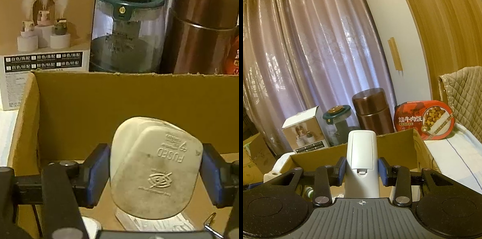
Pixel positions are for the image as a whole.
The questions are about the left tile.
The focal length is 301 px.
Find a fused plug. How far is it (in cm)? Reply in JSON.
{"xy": [156, 166], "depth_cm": 13.5}
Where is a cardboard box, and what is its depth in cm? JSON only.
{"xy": [163, 98], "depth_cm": 32.3}
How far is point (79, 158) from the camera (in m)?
0.346
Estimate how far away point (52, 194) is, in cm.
7.9
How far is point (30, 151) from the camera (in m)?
0.229
